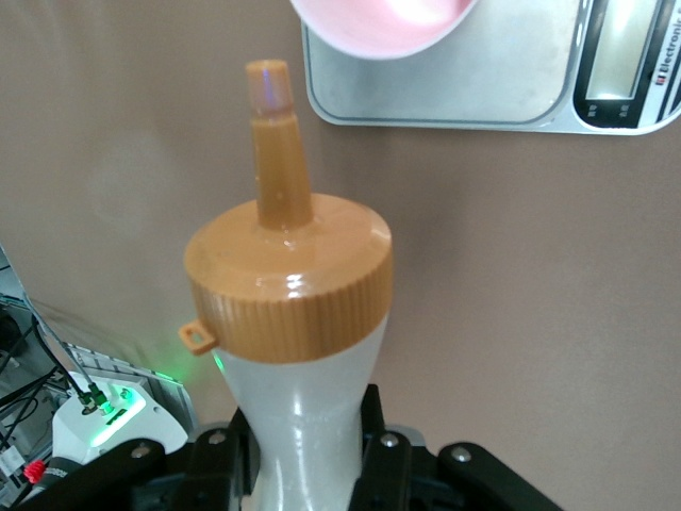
Input: Pick the farther one: the scale seen at x=447, y=89 or point x=36, y=32. Return JSON.
Output: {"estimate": "point x=36, y=32"}
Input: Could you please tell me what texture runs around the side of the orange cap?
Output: Fine vertical ridges
Input: How much more remote from the camera is point x=527, y=285 than point x=540, y=68 (mm)? Return JSON.
Output: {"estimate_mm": 94}
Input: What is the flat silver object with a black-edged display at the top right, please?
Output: It is an electronic scale.
Input: Checking: how far is point x=93, y=391 from my camera right now (mm)? Return JSON.
Output: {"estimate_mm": 598}
Input: I'm wondering how far the scale seen at x=447, y=89 is from point x=36, y=32. In mm, please. Return JSON.
Output: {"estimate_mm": 366}
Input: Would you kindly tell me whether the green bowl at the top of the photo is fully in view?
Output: The bowl at the top is pink rather than green, and it is only partly in view.
